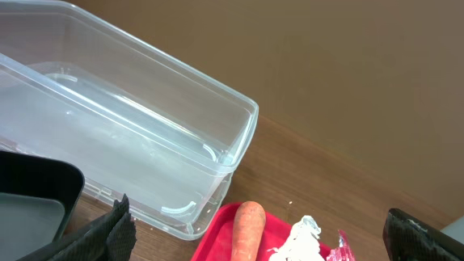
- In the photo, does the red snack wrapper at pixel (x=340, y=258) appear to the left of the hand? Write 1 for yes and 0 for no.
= 0
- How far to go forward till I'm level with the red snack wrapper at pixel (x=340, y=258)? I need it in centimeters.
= 14.7
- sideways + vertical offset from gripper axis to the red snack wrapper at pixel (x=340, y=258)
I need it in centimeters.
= right 10.0; down 20.9
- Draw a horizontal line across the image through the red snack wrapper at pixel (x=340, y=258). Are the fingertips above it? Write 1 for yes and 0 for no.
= 1
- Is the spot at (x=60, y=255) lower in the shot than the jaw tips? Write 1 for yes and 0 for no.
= 1
